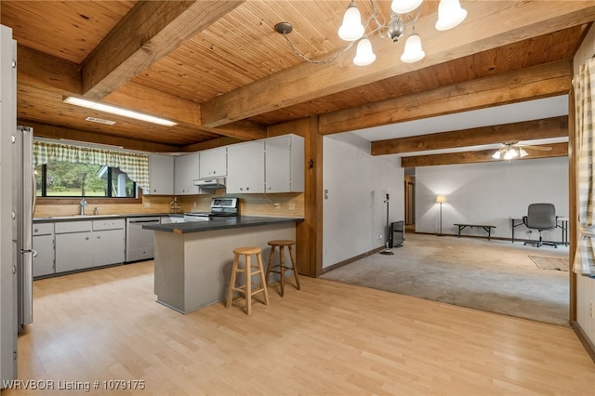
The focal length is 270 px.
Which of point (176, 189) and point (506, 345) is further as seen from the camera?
point (176, 189)

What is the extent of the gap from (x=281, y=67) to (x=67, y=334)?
314cm

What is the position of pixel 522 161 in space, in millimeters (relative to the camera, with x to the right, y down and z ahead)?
(6456, -1052, 7754)

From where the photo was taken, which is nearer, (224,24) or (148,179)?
(224,24)

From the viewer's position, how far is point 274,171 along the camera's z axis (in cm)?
421

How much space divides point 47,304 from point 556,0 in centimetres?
513

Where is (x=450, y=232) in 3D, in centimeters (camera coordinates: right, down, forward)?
(503, 115, 891)

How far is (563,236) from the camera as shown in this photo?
716 centimetres

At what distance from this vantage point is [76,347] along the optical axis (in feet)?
7.17

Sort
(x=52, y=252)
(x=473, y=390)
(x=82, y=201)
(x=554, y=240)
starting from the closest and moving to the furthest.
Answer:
(x=473, y=390), (x=52, y=252), (x=82, y=201), (x=554, y=240)

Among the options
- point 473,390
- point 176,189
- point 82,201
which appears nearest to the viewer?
point 473,390

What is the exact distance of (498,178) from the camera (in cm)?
812

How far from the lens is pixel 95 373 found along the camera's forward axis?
186 centimetres

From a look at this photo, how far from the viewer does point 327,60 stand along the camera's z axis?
7.93 feet

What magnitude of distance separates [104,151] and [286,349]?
5.11m

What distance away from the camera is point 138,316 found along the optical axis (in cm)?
275

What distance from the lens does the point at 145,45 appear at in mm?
1773

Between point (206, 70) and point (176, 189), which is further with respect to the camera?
point (176, 189)

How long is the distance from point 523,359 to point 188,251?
3.06 metres

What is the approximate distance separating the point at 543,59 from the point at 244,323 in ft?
12.3

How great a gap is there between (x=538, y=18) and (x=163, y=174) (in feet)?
19.9

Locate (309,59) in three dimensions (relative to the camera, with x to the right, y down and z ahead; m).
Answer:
(0.11, -1.28, 2.49)

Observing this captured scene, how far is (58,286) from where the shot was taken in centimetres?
370
